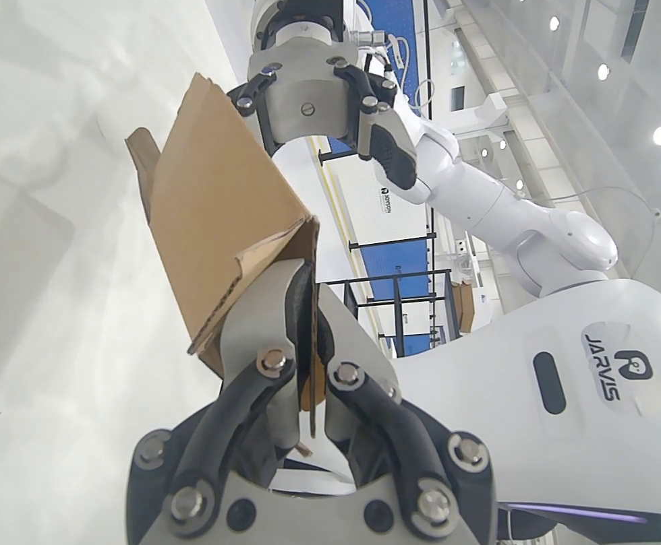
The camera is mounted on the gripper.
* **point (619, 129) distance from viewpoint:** 3932 mm.
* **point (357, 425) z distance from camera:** 79 mm.
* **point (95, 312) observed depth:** 255 mm.
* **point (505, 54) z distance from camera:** 5561 mm.
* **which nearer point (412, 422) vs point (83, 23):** Point (412, 422).
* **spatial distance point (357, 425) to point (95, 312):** 270 mm.
